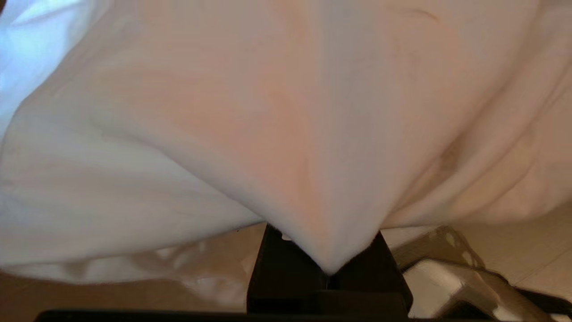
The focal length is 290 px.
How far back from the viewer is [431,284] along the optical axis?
0.535 metres

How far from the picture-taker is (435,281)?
53.7 centimetres

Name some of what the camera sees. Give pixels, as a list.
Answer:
- duvet (286, 134)

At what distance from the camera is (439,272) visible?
0.543m

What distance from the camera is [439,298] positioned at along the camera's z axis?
20.73 inches
